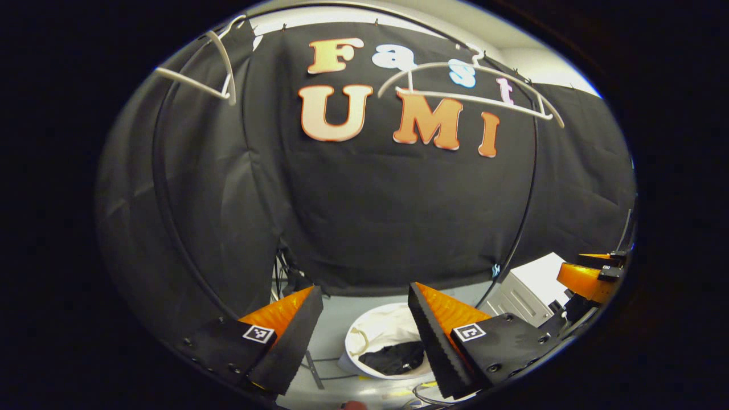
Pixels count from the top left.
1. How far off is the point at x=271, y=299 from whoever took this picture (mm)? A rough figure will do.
~866mm
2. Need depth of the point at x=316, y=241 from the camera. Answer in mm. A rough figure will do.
~1009mm
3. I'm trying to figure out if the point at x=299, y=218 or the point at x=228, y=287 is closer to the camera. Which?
the point at x=228, y=287
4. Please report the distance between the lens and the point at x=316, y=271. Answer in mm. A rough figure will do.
~1086mm
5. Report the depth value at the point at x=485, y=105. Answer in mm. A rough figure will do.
~650mm
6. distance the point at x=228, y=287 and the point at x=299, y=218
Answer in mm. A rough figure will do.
~571mm
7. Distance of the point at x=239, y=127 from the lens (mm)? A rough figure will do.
~602mm
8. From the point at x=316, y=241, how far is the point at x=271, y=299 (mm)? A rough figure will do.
~521mm
